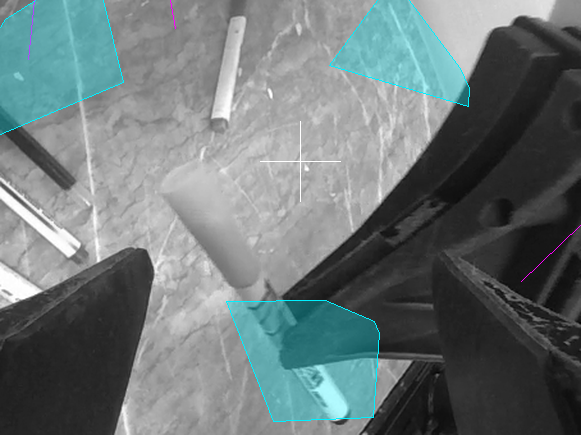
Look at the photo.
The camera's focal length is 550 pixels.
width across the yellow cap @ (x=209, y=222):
1.1 centimetres
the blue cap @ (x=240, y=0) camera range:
42.2 centimetres
